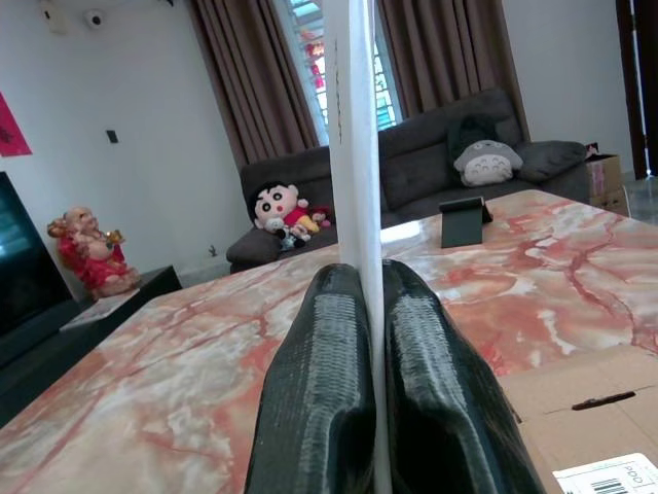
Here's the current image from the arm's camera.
1. From this vantage point, how far off is the spot at (354, 330)? I need it in m.
Roughly 0.065 meters.
2. What is the direct line distance between the spot at (124, 400) and the spot at (271, 270)? I need it in m.
Roughly 0.384 meters.
3. What's the z-distance of the spot at (404, 238) from the camera? I need it in m.
Roughly 0.760 meters.
4. depth from camera for the spot at (124, 400)
I need it in m.
Roughly 0.506 meters.
5. Tell me which of the spot at (271, 270) and the spot at (596, 255) sits nearer to the lens.
The spot at (596, 255).
6. The spot at (25, 475) or the spot at (289, 267): which one is farther away from the camera?
The spot at (289, 267).
7. Distance from the spot at (25, 475) to the spot at (404, 238)? I need it in m.
Roughly 0.606 meters.
8. How long would a straight line from the spot at (596, 255) to the spot at (289, 267) be? I need it in m.
Roughly 0.520 meters.
